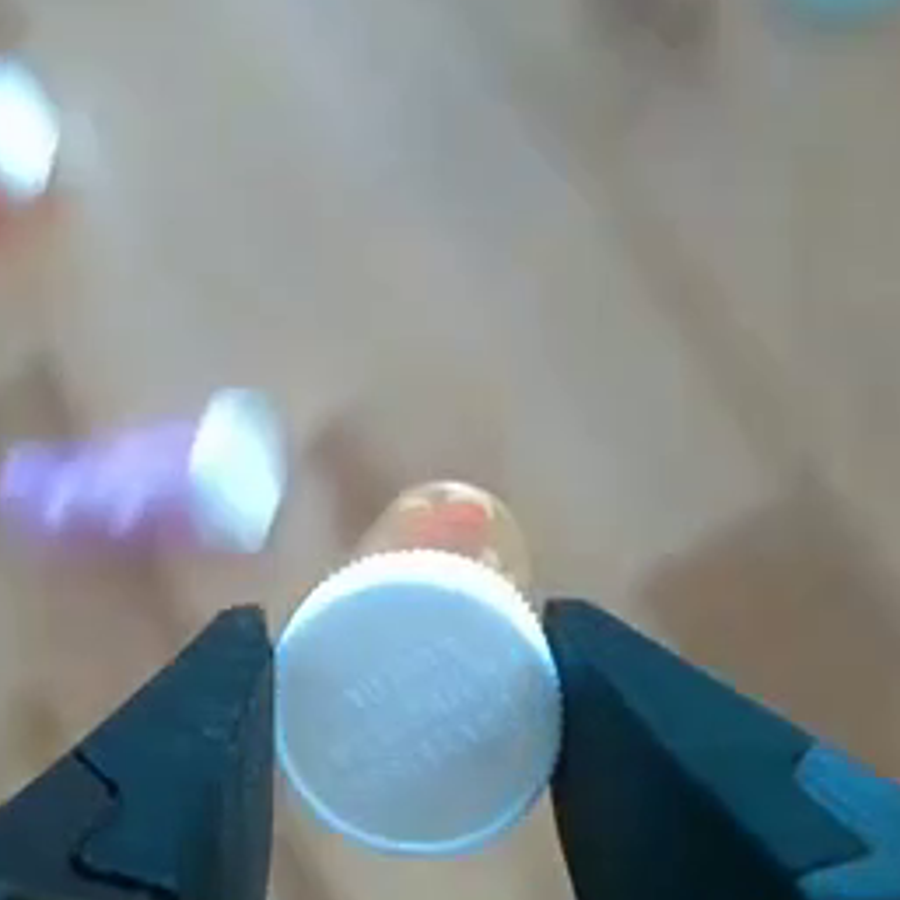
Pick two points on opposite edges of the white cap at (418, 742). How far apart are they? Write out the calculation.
Actual size ≈ 2.7 cm
Edge pixels: (418, 551), (418, 852)
Apparent size = 852 - 551 = 301 px
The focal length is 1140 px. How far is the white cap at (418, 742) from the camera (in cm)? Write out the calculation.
Depth = focal length · actual size / apparent size = 1140 · 2.7 / 301 = 10.2 cm
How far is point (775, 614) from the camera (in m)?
0.212
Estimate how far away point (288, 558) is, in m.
0.251
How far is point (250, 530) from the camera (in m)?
0.252
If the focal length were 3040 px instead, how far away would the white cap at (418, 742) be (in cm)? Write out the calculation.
Depth = focal length · actual size / apparent size = 3040 · 2.7 / 301 = 27.3 cm
